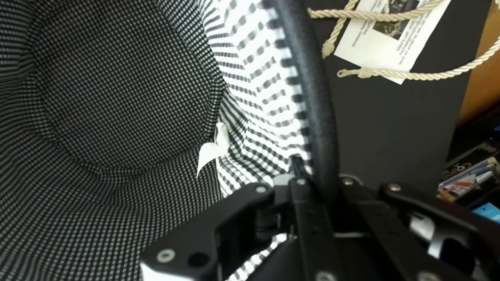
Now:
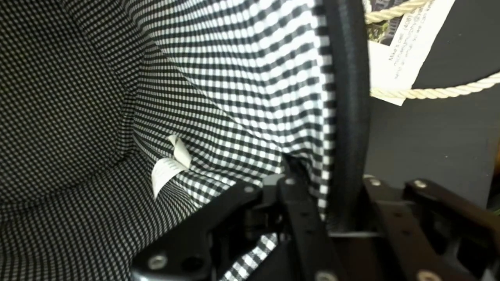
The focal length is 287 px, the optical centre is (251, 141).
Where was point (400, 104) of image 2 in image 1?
[400, 83]
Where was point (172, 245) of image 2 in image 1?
on the gripper
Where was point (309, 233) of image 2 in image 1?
on the gripper
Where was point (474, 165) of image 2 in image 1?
[444, 129]
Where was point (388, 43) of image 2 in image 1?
[397, 38]
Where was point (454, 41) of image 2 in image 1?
[440, 41]
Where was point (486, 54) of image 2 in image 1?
[459, 51]
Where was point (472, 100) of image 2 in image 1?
[447, 83]
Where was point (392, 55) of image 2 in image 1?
[399, 47]
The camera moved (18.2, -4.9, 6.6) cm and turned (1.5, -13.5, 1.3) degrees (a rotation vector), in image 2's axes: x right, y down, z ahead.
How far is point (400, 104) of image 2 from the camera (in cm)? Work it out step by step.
Same point in image 1: (400, 83)
Lens distortion: small
With the camera's turn undone = (400, 83) rotated by (-1.5, 13.5, -1.3) degrees = (497, 77)
Shift in x = 497 - 400 = 97 px
Pixels from centre = 497 - 251 = 246 px
Depth = (focal length * move right - pixels from centre * move ahead) / shift = (287 * 18.2 - 246 * 6.6) / 97 = (5223.4 - 1623.6) / 97 = 3599.8 / 97 = 37.1 cm
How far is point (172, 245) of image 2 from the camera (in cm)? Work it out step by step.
Same point in image 1: it moves with the camera, so can't triangulate
Depth ~ 9.0 cm
